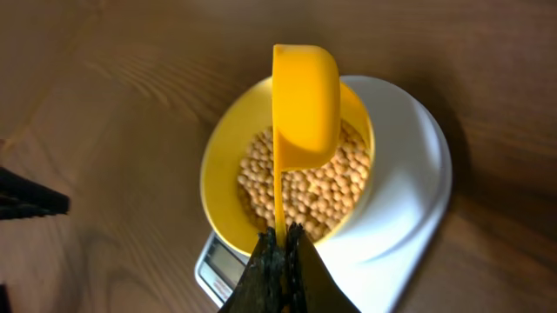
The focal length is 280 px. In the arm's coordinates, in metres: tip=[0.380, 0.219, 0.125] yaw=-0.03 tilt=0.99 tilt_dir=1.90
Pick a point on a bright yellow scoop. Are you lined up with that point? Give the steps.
Bright yellow scoop: pixel (306, 82)
Where the gripper would land if it went straight down: (356, 278)
Gap right in the image ≈ 0.016 m (as if seen from straight overhead; perspective puts the point's pixel left of the landing spot)
Gap up in the image ≈ 0.067 m
Image right, in the arm's axes = (cos(yaw), sin(yaw)) = (cos(-0.03), sin(-0.03)) = (1.000, -0.030)
Image up, in the arm's axes = (-sin(yaw), cos(yaw)) = (0.030, 1.000)
Move = gap right * image right + gap up * image up = 0.016 * (1.000, -0.030) + 0.067 * (0.030, 1.000) = (0.018, 0.067) m
Goal = tip + move = (0.380, 0.219) + (0.018, 0.067) = (0.398, 0.286) m
Distance to move = sqrt(0.018^2 + 0.067^2) = 0.069 m
Lined up (within 0.02 m)? 0.069 >= 0.02, so no
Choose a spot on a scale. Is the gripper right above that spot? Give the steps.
Scale: pixel (372, 252)
Where the gripper would land if it went straight down: (356, 278)
Gap right in the image ≈ 0.014 m
Gap up in the image ≈ 0.013 m
Image right, in the arm's axes = (cos(yaw), sin(yaw)) = (cos(-0.03), sin(-0.03)) = (1.000, -0.030)
Image up, in the arm's axes = (-sin(yaw), cos(yaw)) = (0.030, 1.000)
Move = gap right * image right + gap up * image up = 0.014 * (1.000, -0.030) + 0.013 * (0.030, 1.000) = (0.014, 0.013) m
Goal = tip + move = (0.380, 0.219) + (0.014, 0.013) = (0.394, 0.232) m
Distance to move = sqrt(0.014^2 + 0.013^2) = 0.019 m
Lined up (within 0.02 m)? 0.019 < 0.02, so yes
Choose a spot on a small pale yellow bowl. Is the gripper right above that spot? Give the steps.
Small pale yellow bowl: pixel (246, 118)
Where the gripper would land if it went straight down: (356, 278)
Gap right in the image ≈ -0.055 m
Gap up in the image ≈ 0.106 m
Image right, in the arm's axes = (cos(yaw), sin(yaw)) = (cos(-0.03), sin(-0.03)) = (1.000, -0.030)
Image up, in the arm's axes = (-sin(yaw), cos(yaw)) = (0.030, 1.000)
Move = gap right * image right + gap up * image up = -0.055 * (1.000, -0.030) + 0.106 * (0.030, 1.000) = (-0.052, 0.108) m
Goal = tip + move = (0.380, 0.219) + (-0.052, 0.108) = (0.328, 0.327) m
Distance to move = sqrt((-0.052)^2 + 0.108^2) = 0.120 m
Lined up (within 0.02 m)? 0.120 >= 0.02, so no
